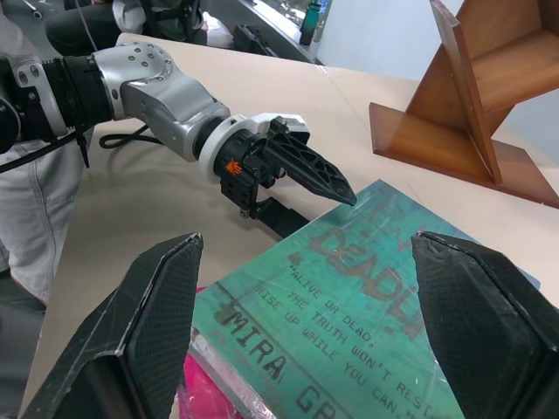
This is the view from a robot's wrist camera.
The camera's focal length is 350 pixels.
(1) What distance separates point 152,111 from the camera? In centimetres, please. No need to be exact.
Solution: 27 centimetres.
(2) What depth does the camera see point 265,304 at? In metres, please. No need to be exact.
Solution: Around 0.19 metres.
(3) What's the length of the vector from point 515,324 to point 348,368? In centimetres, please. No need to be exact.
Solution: About 13 centimetres.
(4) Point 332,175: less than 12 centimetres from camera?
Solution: no
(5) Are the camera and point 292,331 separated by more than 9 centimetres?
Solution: yes
